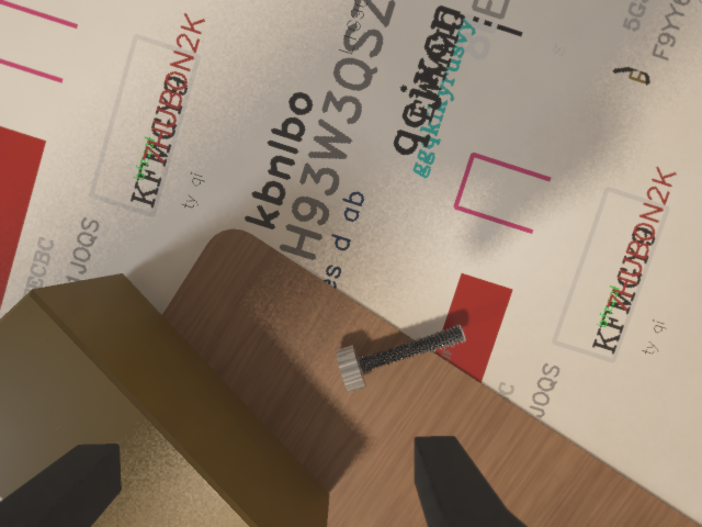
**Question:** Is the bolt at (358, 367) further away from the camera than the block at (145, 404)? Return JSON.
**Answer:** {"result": true}

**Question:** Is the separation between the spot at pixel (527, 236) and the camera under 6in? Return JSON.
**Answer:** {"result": false}

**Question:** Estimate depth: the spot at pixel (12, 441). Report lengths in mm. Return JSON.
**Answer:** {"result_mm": 154}

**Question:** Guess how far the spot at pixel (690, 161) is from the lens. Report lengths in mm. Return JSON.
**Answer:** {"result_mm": 212}

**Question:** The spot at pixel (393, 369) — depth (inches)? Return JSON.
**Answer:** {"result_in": 8.5}

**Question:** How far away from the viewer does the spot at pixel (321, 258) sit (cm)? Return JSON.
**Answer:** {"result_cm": 21.5}

